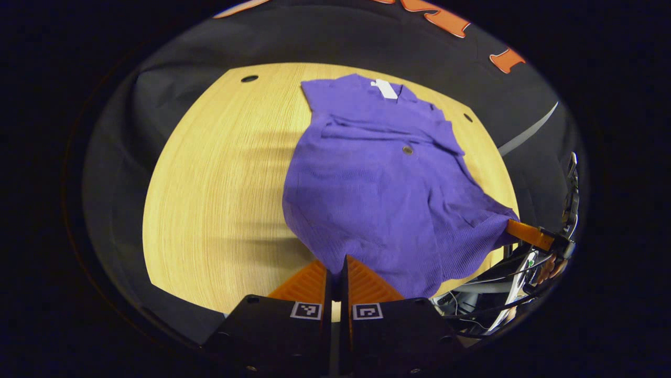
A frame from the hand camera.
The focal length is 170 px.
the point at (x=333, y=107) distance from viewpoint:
330 millimetres.
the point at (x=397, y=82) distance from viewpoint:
457 millimetres.
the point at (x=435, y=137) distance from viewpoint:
333 millimetres.
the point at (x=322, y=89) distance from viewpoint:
354 millimetres.
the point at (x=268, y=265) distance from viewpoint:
208 millimetres.
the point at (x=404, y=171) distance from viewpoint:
297 millimetres.
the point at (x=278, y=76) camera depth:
379 millimetres.
